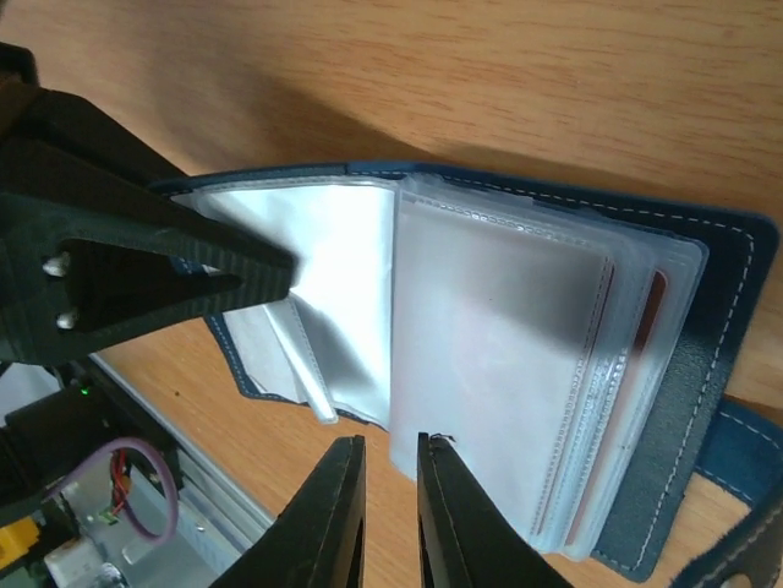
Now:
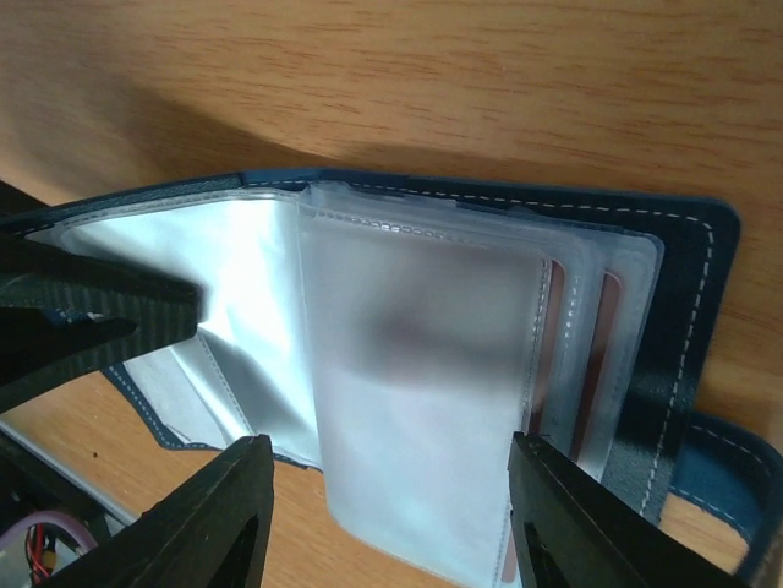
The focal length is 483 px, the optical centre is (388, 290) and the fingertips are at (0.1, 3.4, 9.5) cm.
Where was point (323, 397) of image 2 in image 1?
[400, 361]
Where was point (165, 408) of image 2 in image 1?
[250, 359]
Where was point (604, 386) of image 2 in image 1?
[644, 371]
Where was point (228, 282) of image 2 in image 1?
[320, 255]
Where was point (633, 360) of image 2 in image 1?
[671, 350]
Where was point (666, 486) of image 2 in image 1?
[692, 465]
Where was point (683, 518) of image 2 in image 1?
[704, 496]
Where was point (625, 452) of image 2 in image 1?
[658, 430]
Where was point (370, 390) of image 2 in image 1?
[441, 359]
